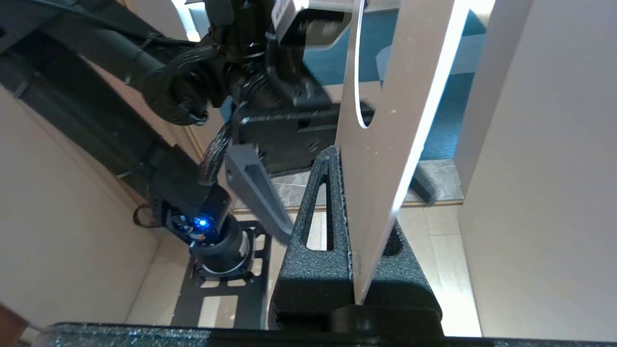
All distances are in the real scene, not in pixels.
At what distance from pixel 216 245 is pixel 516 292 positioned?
647mm

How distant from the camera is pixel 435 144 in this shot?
140.9cm

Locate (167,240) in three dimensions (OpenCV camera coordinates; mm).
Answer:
(-570, 265, 1259)

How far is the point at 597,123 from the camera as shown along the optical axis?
43.4 cm

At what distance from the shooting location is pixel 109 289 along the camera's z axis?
1.00m

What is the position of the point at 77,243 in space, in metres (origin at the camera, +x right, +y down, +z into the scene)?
(-0.656, 0.196, 0.883)

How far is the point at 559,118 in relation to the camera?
52.3 centimetres

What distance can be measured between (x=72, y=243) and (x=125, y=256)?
21.6 cm

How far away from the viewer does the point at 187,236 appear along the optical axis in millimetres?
454

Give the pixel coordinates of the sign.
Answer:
(385,119)

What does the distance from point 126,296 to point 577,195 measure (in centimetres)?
126.3

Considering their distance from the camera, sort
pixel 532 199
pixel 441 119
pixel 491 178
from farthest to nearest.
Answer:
pixel 441 119 → pixel 491 178 → pixel 532 199

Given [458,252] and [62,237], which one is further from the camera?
[458,252]

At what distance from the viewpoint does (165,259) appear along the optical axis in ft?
3.95

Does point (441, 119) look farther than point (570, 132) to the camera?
Yes

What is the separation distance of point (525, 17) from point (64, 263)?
1.28 m

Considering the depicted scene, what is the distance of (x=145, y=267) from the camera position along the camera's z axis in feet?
3.81

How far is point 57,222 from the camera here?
822mm
